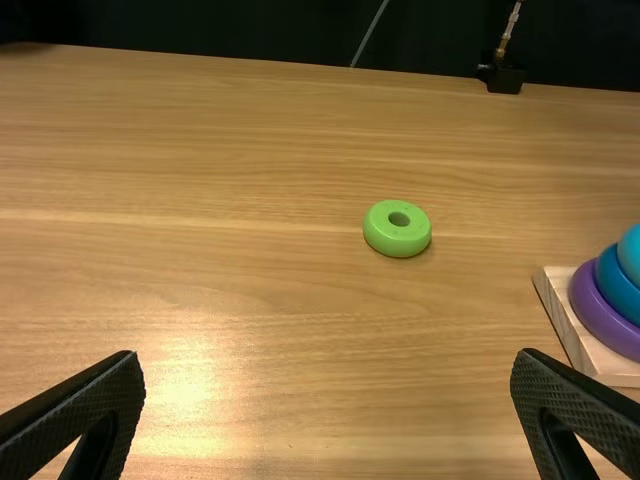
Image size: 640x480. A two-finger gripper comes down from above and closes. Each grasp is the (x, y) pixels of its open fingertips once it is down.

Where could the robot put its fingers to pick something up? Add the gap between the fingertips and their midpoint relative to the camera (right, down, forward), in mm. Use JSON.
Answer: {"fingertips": [[350, 221], [441, 247]], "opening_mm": 74, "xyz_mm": [56, -3, 308]}

